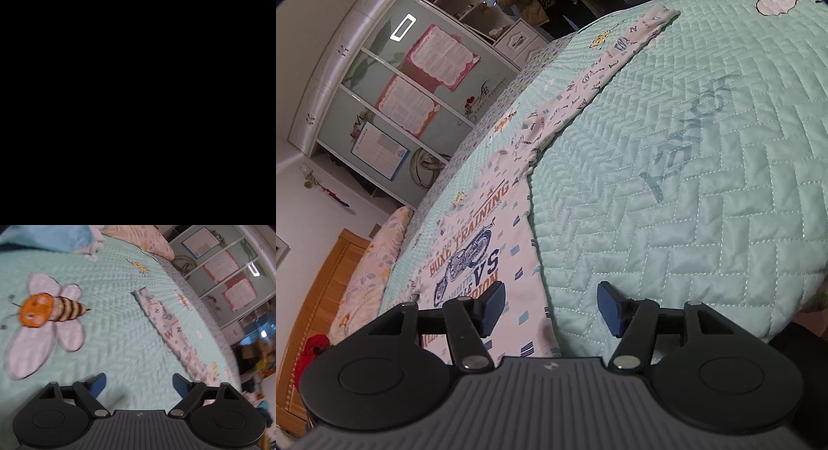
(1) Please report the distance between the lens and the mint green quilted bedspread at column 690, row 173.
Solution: 14.8 cm
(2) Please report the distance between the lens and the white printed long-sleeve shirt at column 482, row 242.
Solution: 35.7 cm
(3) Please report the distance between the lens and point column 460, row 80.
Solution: 207.2 cm
